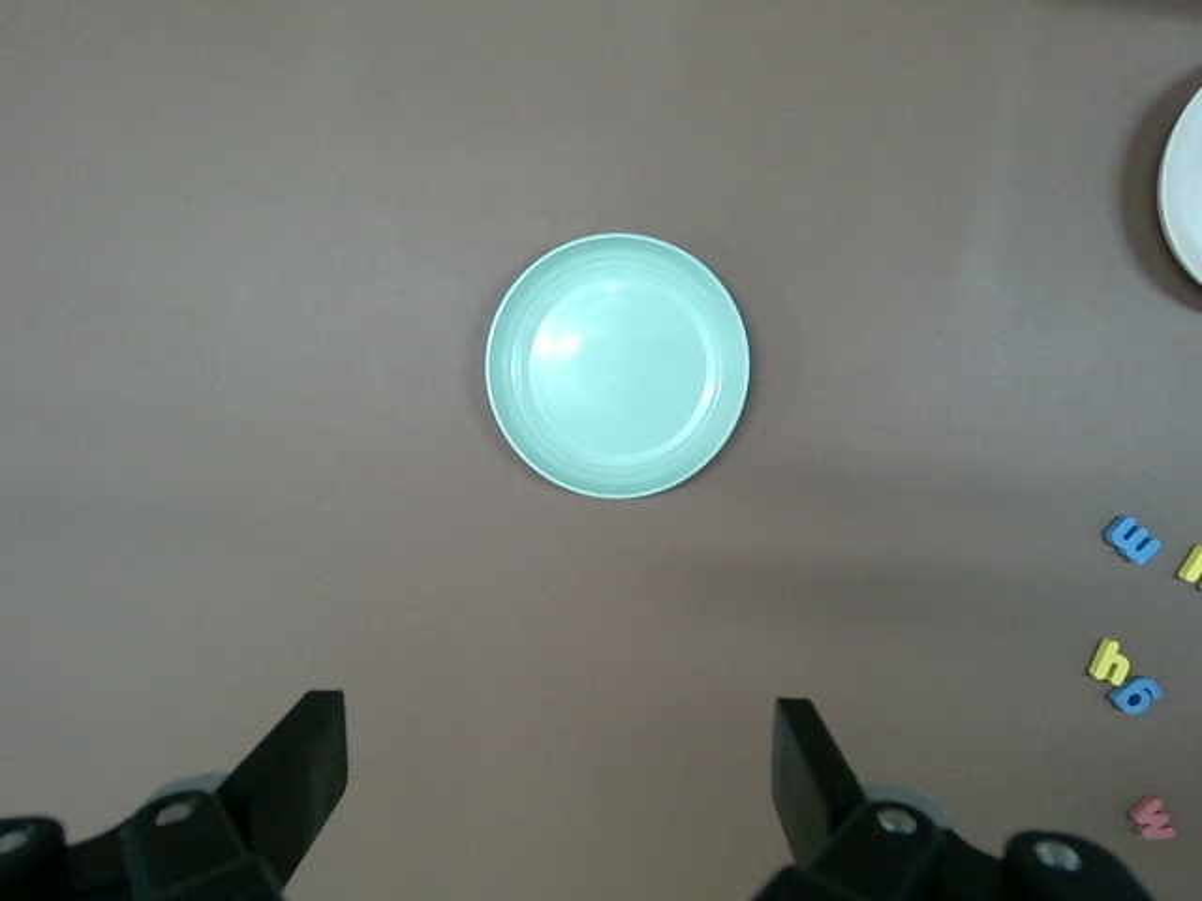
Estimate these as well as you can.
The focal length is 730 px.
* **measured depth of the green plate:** 57.0 cm
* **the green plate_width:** 19.8 cm
